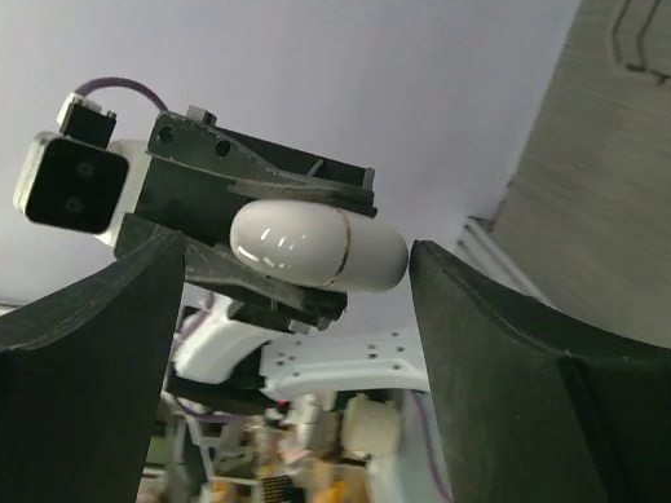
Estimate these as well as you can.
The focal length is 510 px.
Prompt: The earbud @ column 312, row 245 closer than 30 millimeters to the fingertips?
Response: yes

